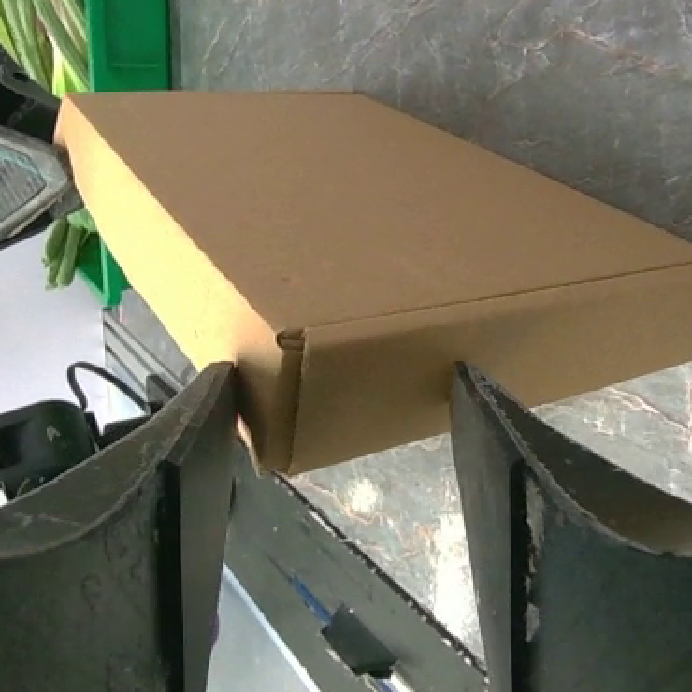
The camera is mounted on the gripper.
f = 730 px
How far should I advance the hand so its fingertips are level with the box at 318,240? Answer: 1.3 in along the approach axis.
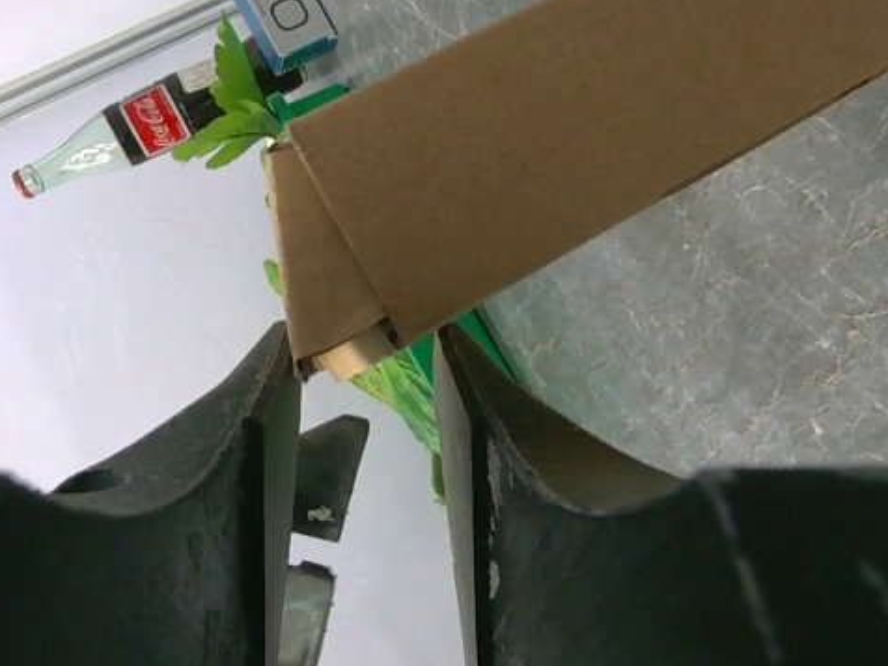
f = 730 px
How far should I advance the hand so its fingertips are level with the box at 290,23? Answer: 15.0 in along the approach axis.
